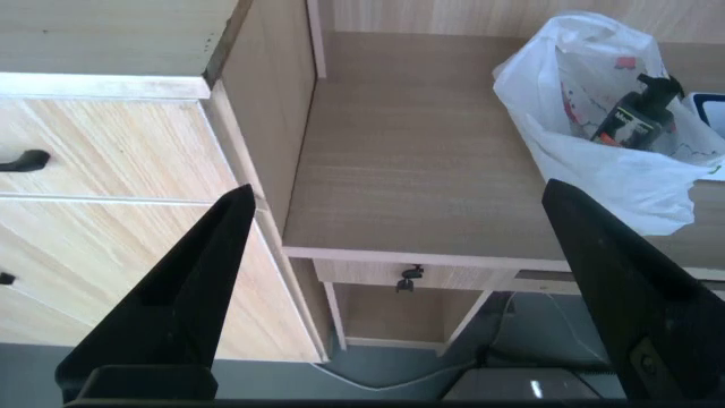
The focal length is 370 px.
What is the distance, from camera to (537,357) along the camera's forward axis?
3.400 ft

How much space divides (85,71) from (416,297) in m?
0.913

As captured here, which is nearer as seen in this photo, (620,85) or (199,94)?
(199,94)

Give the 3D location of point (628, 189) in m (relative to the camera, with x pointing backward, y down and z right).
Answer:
(-0.424, -0.025, 0.308)

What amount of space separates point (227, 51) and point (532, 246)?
1.284 feet

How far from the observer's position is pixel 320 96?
61.0 cm

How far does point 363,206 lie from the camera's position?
491 millimetres

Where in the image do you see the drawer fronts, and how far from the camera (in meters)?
(102, 261), 0.485 meters

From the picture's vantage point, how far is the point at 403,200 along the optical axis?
1.630 feet

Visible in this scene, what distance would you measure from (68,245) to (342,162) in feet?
1.139

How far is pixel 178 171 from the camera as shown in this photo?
322mm

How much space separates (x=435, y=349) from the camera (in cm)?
103.9

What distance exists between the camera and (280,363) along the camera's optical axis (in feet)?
3.415

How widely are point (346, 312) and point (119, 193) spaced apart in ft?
2.220

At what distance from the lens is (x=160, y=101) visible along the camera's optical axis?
258 mm

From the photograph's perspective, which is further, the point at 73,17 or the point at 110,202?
the point at 110,202

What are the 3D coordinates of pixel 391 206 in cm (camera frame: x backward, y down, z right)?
(-49.1, -0.7, 4.6)

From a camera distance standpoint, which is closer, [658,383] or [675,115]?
[658,383]
